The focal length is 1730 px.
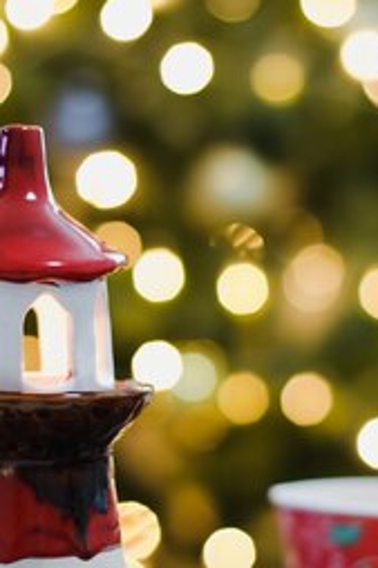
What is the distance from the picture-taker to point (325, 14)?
217 centimetres

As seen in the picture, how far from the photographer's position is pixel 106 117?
7.15 feet

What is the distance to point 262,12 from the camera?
7.16 feet

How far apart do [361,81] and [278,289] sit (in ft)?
0.93

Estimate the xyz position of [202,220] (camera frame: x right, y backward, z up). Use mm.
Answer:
(17, -2146, 79)

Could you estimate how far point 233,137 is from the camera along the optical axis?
2158 millimetres

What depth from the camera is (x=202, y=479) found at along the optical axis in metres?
2.13

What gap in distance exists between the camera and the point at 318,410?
83.5 inches

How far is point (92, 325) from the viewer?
27.9 inches

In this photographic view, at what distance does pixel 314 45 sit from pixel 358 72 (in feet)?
0.23

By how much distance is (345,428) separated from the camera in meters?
2.09

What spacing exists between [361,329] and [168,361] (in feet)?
0.80

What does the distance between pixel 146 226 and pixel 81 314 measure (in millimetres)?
1446

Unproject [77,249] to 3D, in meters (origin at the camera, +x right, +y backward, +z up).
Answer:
(-0.05, -0.70, 0.01)

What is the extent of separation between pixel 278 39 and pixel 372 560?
4.62 ft

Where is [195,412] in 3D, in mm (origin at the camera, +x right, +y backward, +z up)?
(8, -2058, -153)

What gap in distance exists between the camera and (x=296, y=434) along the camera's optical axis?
2112 millimetres

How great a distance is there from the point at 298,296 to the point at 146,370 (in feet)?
1.15
